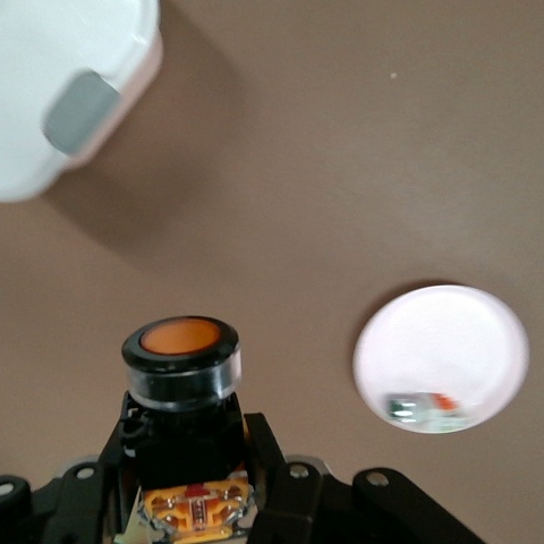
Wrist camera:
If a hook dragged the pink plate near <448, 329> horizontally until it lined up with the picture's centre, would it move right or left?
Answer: Left
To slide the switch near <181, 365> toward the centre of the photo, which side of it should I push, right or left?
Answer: Left
